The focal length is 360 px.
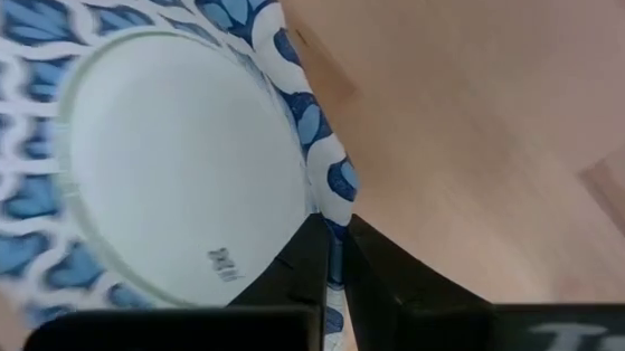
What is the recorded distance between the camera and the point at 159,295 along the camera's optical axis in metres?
0.17

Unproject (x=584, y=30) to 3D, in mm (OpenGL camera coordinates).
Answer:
(96, 51, -129)

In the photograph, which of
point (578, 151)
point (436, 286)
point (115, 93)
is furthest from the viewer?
point (115, 93)

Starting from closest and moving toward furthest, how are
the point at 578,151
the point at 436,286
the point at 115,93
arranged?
the point at 436,286, the point at 578,151, the point at 115,93

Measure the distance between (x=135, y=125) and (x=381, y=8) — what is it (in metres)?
0.12

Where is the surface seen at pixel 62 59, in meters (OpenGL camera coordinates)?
(-0.111, 0.051, -0.159)

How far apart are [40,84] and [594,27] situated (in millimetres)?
223

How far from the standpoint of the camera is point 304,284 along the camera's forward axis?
65 mm

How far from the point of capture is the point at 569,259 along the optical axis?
0.15 metres

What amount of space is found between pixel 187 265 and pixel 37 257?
67mm

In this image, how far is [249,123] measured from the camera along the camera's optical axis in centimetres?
15.1

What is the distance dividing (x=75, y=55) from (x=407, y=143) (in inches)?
5.89

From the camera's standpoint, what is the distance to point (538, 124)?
0.453ft

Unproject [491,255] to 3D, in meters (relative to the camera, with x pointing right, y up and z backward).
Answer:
(0.075, -0.034, -0.154)

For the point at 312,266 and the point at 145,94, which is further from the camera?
the point at 145,94

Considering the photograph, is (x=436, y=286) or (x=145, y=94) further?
(x=145, y=94)

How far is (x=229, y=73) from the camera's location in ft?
0.48

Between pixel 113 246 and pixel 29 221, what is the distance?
0.04 metres

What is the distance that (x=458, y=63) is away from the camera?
5.50 inches

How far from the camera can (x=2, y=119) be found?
0.16 m

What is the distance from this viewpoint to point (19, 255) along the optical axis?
162mm

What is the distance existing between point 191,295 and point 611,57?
19.6cm

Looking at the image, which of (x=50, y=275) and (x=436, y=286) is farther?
(x=50, y=275)
